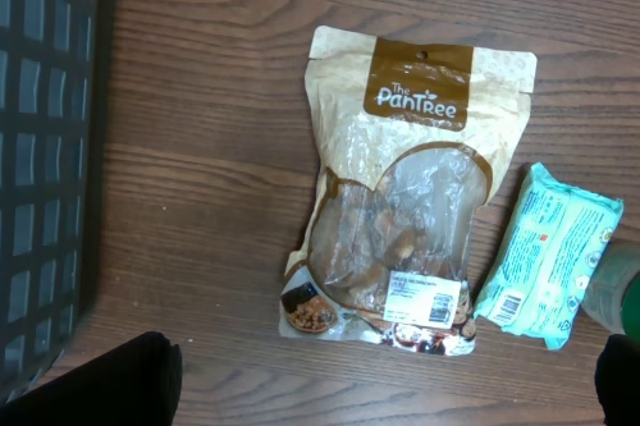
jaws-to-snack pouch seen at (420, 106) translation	Right: 3 cm, then up: 1 cm, then forward: 21 cm
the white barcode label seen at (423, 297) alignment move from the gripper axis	Right: 3 cm, then down: 11 cm
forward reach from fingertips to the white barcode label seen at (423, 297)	16 cm
